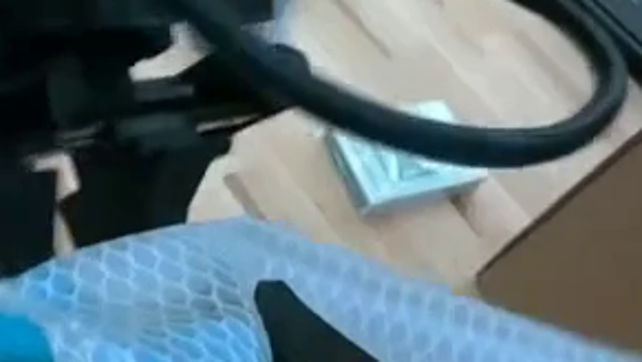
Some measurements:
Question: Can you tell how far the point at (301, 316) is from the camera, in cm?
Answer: 9.2cm

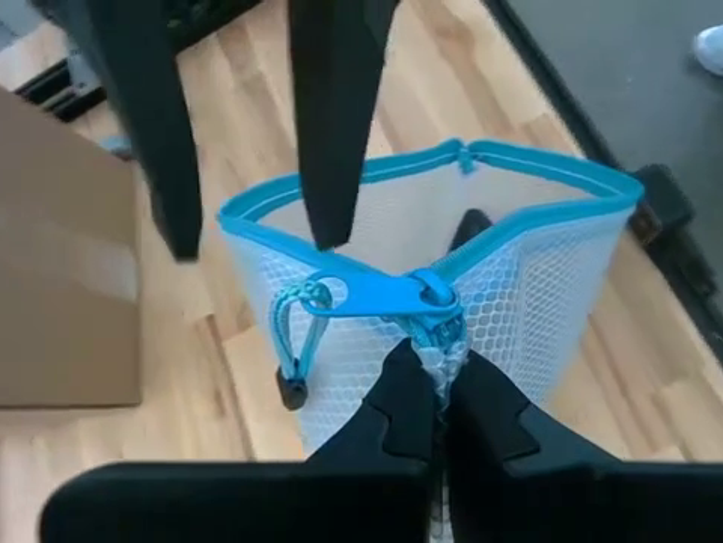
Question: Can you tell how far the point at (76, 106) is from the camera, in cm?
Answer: 60.6cm

